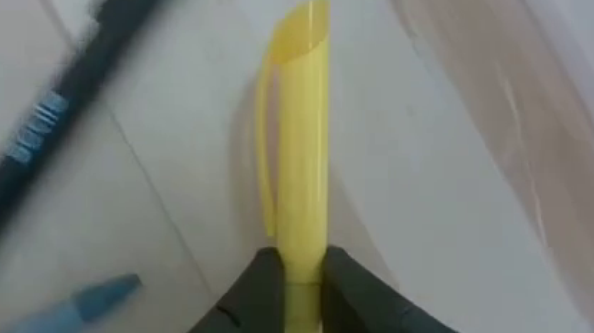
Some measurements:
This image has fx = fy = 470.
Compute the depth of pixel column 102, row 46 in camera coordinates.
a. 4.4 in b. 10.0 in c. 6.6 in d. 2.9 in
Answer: a
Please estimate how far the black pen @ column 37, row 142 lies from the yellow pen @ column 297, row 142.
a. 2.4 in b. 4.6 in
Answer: a
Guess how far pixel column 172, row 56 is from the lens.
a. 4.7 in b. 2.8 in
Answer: a
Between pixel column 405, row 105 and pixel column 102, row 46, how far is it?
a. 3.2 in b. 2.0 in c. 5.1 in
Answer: a
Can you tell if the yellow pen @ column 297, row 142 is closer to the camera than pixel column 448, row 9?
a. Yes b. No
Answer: a
